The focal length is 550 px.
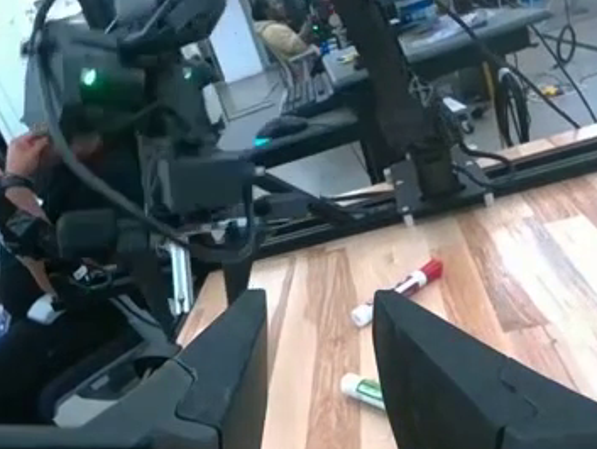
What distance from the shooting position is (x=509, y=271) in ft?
1.914

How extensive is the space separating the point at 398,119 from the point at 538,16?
629 millimetres

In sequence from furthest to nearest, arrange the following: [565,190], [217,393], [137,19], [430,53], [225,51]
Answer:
[225,51], [430,53], [565,190], [137,19], [217,393]

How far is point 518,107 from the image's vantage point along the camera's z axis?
1571 mm

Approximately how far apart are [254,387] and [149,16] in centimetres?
37.3

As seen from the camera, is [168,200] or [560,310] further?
[560,310]

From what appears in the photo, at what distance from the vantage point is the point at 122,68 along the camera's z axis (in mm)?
385

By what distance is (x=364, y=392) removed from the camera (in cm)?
46.2

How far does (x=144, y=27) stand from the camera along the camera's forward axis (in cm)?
38.9

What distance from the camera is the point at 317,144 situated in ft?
3.916

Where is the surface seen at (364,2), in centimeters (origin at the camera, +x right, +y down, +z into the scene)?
(7.3, -24.9, 61.7)

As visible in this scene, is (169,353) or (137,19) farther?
(169,353)

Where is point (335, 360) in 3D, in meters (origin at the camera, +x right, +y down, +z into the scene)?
(0.035, 0.131, 0.539)

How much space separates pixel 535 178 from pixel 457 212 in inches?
4.32

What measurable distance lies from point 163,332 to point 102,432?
68.4 centimetres

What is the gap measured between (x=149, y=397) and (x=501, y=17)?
50.85 inches

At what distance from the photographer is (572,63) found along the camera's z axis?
3910mm

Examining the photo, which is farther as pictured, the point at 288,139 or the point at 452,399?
the point at 288,139

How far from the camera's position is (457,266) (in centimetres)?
62.3

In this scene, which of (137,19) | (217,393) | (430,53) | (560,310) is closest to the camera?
(217,393)

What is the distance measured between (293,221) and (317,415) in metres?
0.406

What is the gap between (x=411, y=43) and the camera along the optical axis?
122.9cm

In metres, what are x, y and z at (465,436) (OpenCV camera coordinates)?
(0.020, 0.026, 0.069)
